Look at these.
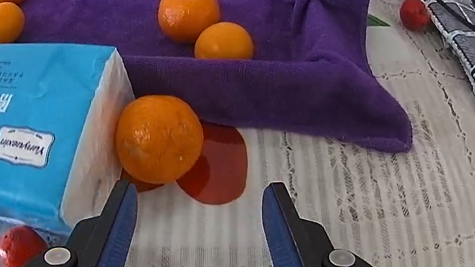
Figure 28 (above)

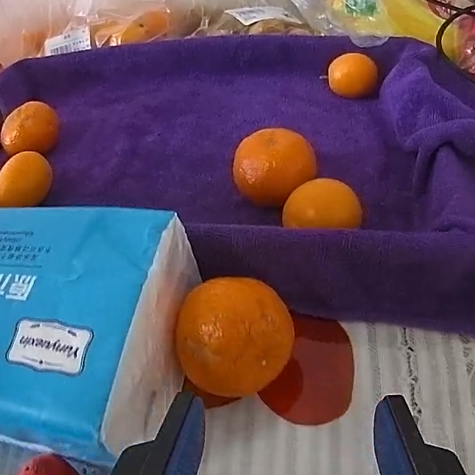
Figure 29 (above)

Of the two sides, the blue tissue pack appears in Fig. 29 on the left.
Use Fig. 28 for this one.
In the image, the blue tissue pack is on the left.
